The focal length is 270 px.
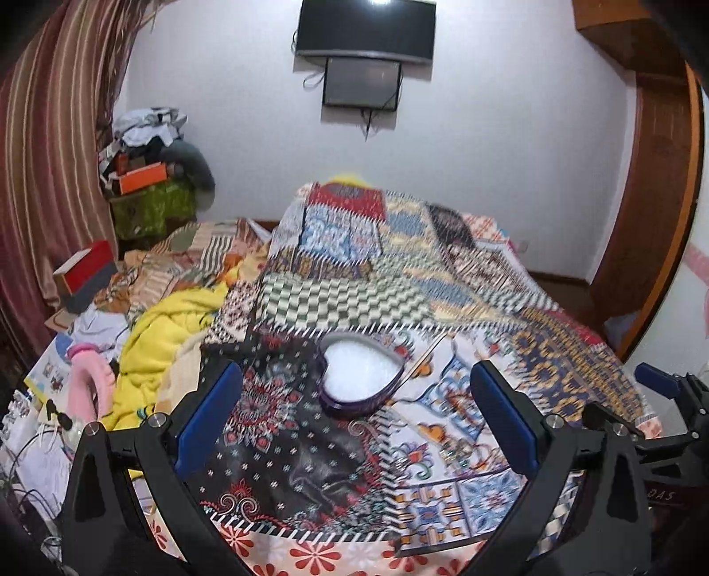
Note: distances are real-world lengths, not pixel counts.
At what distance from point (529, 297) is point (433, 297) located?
13.83 inches

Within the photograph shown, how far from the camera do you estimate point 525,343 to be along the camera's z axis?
34.3cm

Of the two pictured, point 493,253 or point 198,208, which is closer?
point 493,253

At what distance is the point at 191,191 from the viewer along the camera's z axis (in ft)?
4.69

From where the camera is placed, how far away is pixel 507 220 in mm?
1581

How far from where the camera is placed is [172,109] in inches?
41.33

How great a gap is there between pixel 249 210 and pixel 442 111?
1309mm

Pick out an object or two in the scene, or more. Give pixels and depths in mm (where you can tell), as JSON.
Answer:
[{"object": "TV", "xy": [365, 33]}, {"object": "jewelry", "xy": [456, 451], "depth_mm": 228}, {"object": "yellow blanket", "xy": [163, 336], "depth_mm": 372}, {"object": "patchwork bedspread", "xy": [354, 283], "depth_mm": 448}, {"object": "wooden door", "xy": [652, 199]}, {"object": "purple heart-shaped box", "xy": [361, 378], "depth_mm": 282}]

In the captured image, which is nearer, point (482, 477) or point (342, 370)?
point (482, 477)

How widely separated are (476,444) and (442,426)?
4.4 centimetres

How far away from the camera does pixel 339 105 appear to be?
1.22 metres

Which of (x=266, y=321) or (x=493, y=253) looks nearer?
(x=266, y=321)

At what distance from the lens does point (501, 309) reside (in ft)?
1.57

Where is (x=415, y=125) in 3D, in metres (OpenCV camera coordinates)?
(0.333, -0.887, 1.301)

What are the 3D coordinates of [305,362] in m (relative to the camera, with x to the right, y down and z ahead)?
(-0.060, 0.093, 0.315)

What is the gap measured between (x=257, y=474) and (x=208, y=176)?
167.9 cm

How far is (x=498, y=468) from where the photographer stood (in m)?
0.20

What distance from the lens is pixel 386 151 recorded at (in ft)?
4.59
